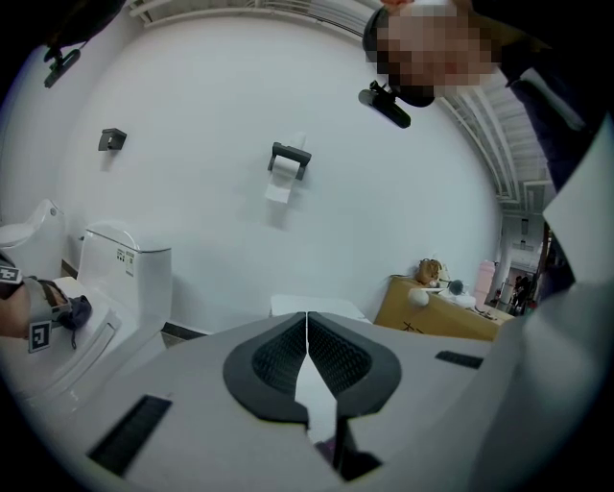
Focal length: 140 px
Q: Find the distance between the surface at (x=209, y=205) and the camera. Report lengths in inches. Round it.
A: 23
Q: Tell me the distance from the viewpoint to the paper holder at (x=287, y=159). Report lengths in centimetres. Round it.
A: 55
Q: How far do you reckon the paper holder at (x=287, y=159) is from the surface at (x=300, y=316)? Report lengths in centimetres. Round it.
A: 61
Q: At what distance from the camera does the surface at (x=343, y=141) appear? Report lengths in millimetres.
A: 684
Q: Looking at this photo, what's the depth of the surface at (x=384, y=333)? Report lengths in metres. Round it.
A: 0.07
